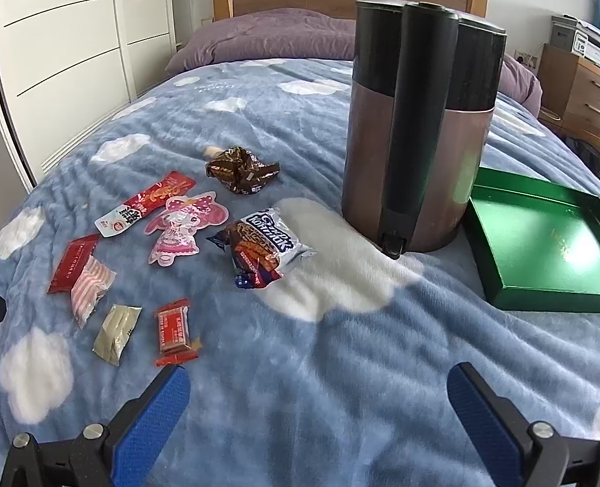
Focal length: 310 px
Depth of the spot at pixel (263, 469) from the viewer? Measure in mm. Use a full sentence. From where the picture was taken, the spot at pixel (263, 469) is about 157 mm away.
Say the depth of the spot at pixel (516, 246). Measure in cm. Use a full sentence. The distance between the lens and the spot at pixel (516, 246) is 29.2 cm.
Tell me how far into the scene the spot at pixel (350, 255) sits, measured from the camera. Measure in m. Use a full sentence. In this image, the depth of the spot at pixel (350, 255) is roughly 0.273 m.
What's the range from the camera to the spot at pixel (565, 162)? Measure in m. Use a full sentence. Measured from the camera, the spot at pixel (565, 162) is 0.462 m away.
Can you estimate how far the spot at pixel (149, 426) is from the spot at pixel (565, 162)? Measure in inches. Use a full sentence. A string stretched from the spot at pixel (565, 162) to the spot at pixel (149, 426) would measure 30.5 in.
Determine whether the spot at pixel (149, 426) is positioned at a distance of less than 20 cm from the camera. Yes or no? yes
